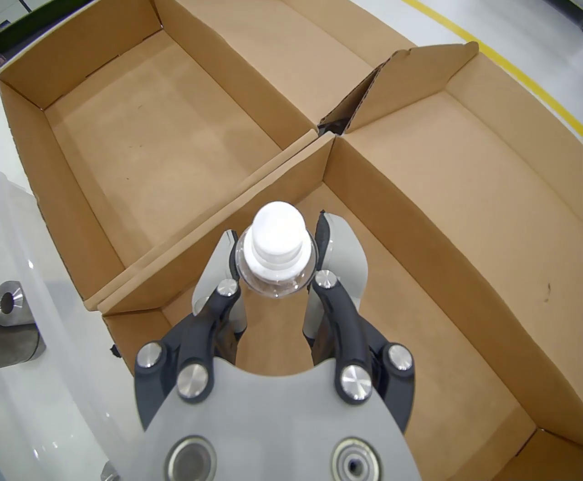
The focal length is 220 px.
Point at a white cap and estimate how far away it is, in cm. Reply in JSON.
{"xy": [278, 244], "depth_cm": 8.4}
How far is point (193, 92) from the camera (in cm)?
26.0
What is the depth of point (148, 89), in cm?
26.6
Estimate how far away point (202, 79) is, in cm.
26.4
